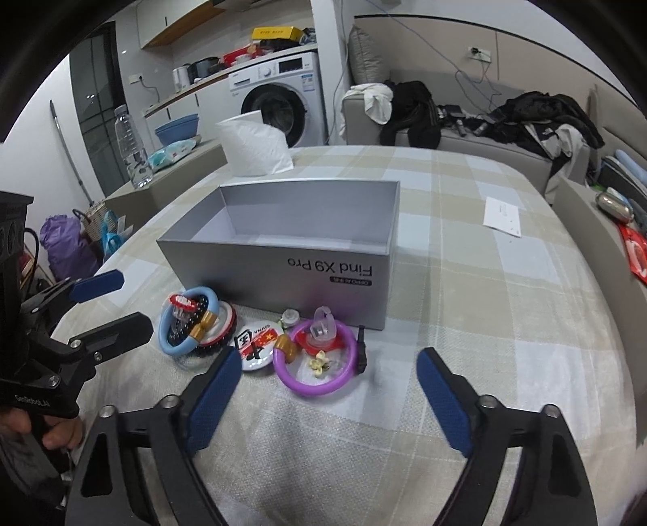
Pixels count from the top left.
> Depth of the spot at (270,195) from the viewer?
Roughly 220 millimetres from the viewpoint.
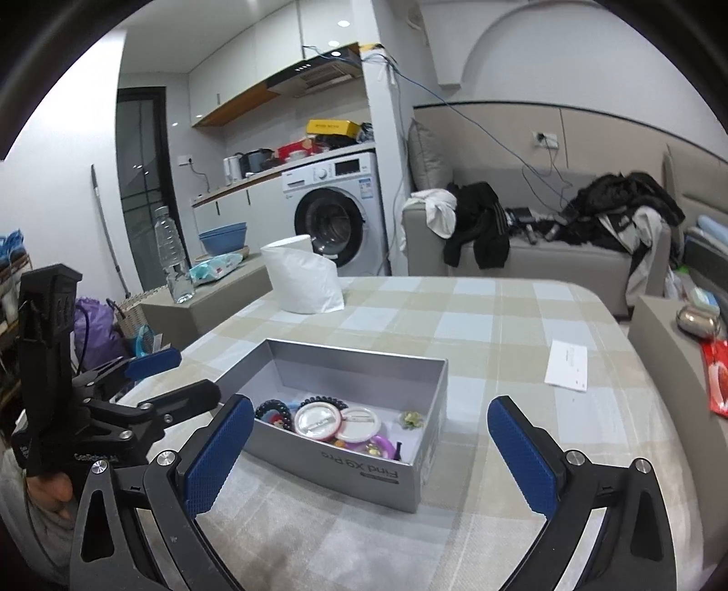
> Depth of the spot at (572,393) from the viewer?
Roughly 213 millimetres from the viewpoint.
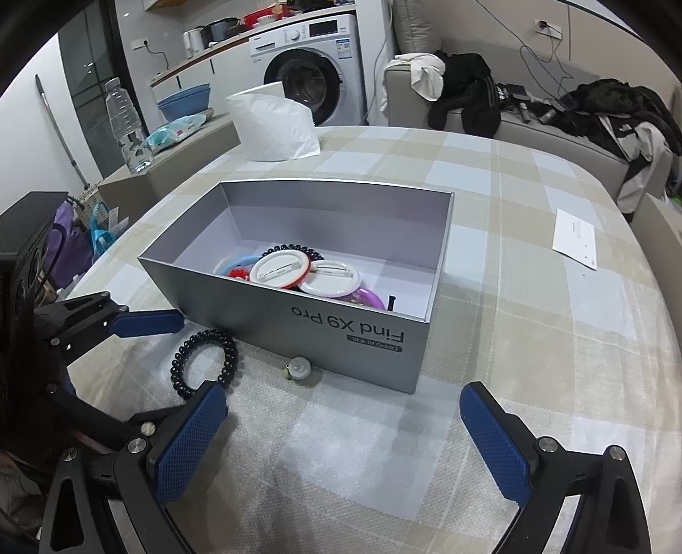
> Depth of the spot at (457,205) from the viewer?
Roughly 253 millimetres from the viewpoint.
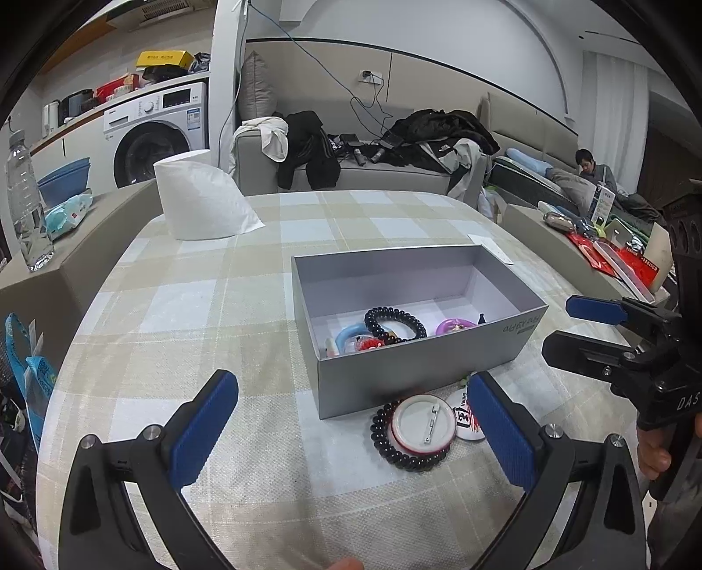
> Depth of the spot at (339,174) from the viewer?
Roughly 1116 millimetres from the viewpoint.
